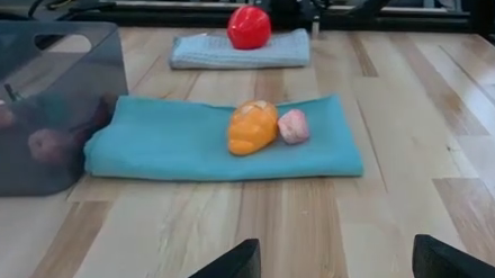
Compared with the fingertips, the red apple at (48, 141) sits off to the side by 19.9 cm to the left.
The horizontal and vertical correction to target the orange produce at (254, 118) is 5.3 cm to the left and 0.4 cm up.
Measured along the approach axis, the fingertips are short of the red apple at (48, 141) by 16.8 cm.
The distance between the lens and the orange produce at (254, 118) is 32.5 cm.
